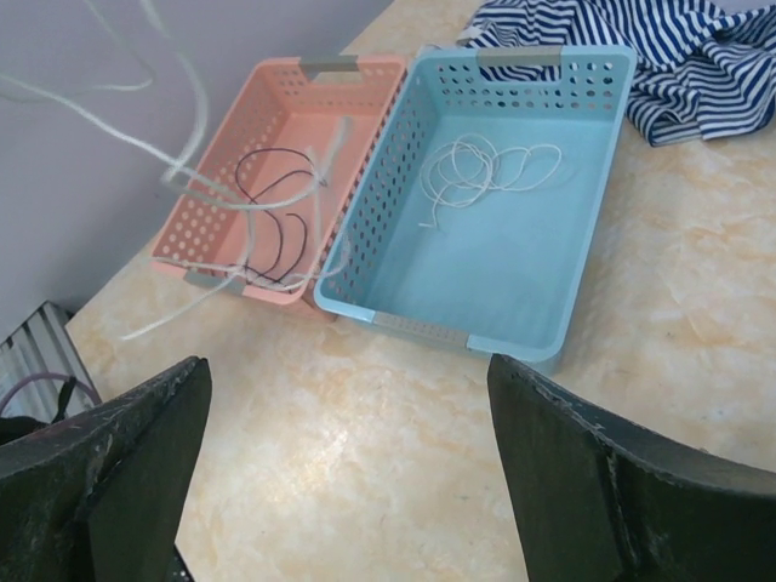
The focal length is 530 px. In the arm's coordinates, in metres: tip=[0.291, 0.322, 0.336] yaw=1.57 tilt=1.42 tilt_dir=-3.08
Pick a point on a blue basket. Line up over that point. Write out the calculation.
Blue basket: pixel (467, 284)
Where the gripper would land: (496, 517)
Gap right in the picture ~ -0.001 m
Gap up in the picture ~ 0.204 m
Picture right, in the arm's axes = (cos(yaw), sin(yaw)) = (cos(1.57), sin(1.57)) = (0.001, 1.000)
Picture up, in the arm's axes = (-sin(yaw), cos(yaw)) = (-1.000, 0.001)
Move = gap right * picture right + gap up * picture up = -0.001 * (0.001, 1.000) + 0.204 * (-1.000, 0.001) = (-0.204, -0.001) m
Target = tip + move = (0.291, 0.322) + (-0.204, -0.001) = (0.087, 0.321) m
Length of the move = sqrt((-0.204)**2 + (-0.001)**2) = 0.204 m
Lined up already (within 0.02 m)? 0.204 >= 0.02, so no
